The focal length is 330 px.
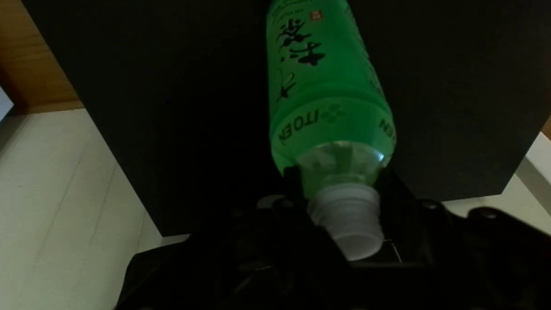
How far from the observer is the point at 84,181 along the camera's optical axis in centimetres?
67.3

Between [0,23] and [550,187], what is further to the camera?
[0,23]

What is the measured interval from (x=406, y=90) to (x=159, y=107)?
0.27 m

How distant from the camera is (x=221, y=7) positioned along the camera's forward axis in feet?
0.94

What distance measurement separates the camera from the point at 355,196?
0.14m

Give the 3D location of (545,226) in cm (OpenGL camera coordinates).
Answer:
(43.6, -11.6, -54.2)

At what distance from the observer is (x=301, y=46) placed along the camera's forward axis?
0.631 feet

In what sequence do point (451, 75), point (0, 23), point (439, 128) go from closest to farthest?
point (451, 75) → point (439, 128) → point (0, 23)

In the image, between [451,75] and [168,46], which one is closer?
[168,46]

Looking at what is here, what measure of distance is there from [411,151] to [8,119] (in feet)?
3.09

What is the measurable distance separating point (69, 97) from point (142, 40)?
2.172 ft

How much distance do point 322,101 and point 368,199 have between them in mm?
51

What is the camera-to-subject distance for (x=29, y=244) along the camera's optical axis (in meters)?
0.58

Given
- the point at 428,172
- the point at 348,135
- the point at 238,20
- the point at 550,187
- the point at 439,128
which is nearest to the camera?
the point at 348,135

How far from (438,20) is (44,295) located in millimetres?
643

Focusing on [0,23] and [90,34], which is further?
[0,23]

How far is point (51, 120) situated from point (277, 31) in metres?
0.82

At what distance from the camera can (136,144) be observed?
1.284ft

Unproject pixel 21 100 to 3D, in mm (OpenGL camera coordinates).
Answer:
(-630, 136, -832)

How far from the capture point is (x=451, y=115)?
39.8 centimetres

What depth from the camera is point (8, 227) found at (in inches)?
23.91

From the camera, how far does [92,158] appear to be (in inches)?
28.37

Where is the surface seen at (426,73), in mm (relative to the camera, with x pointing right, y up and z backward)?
(158, 86, -352)
